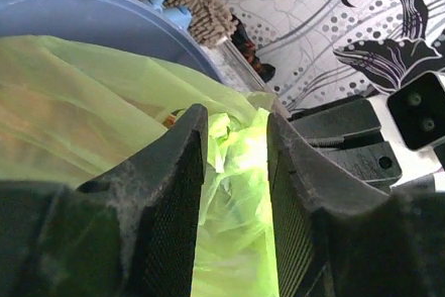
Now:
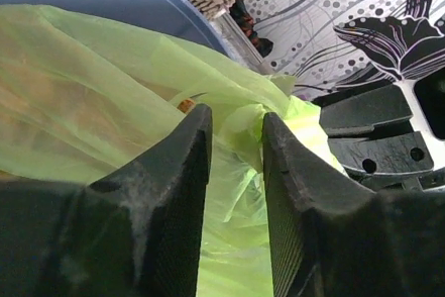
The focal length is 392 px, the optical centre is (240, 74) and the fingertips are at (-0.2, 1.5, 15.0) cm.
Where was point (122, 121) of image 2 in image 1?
[110, 136]
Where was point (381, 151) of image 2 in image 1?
[351, 159]
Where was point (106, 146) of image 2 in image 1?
[96, 159]
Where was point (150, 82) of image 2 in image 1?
[138, 101]
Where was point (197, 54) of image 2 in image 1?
[178, 74]
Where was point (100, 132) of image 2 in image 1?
[91, 146]
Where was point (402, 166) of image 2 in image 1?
[370, 173]
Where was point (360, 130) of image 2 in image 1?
[330, 141]
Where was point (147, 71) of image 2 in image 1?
[136, 91]
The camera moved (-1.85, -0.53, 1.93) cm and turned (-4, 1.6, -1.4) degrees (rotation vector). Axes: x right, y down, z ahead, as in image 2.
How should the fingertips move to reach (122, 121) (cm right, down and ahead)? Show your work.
In image 1: (110, 136)
Lens distortion: small
With the camera's turn undone = (110, 136) rotated by (4, -1.6, 1.4) degrees = (98, 105)
Parallax in x = 98 - 122 = -24 px
Pixels from centre = 98 - 240 = -142 px
Depth = (focal length * move right - pixels from centre * move ahead) / parallax = (392 * (-1.85) - (-142) * 1.93) / (-24) = (-725.2 - (-274.06)) / (-24) = -451.14 / (-24) = 18.8 cm
Right of the camera = (x - centre x) * depth / focal length = (122 - 240) * 18.8 / 392 = -5.7 cm
Down from the camera = (y - centre y) * depth / focal length = (121 - 74) * 18.8 / 392 = 2.3 cm
From the fingertips = (right, down, depth) - fingertips = (-5.7, 2.3, 18.8) - (-0.2, 1.5, 15.0) = (-5.5, 0.8, 3.8) cm
Between the fingers? no
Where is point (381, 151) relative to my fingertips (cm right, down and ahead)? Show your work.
In image 1: (351, 159)
Lens distortion: small
With the camera's turn undone = (351, 159) rotated by (4, -1.6, 1.4) degrees = (336, 133)
Parallax in x = 336 - 381 = -45 px
Pixels from centre = 336 - 240 = 96 px
Depth = (focal length * move right - pixels from centre * move ahead) / parallax = (392 * (-1.85) - 96 * 1.93) / (-45) = (-725.2 - 185.28) / (-45) = -910.48 / (-45) = 20.2 cm
Right of the camera = (x - centre x) * depth / focal length = (381 - 240) * 20.2 / 392 = 7.3 cm
Down from the camera = (y - centre y) * depth / focal length = (151 - 74) * 20.2 / 392 = 4.0 cm
From the fingertips = (right, down, depth) - fingertips = (7.3, 4.0, 20.2) - (-0.2, 1.5, 15.0) = (7.5, 2.5, 5.2) cm
Between the fingers? no
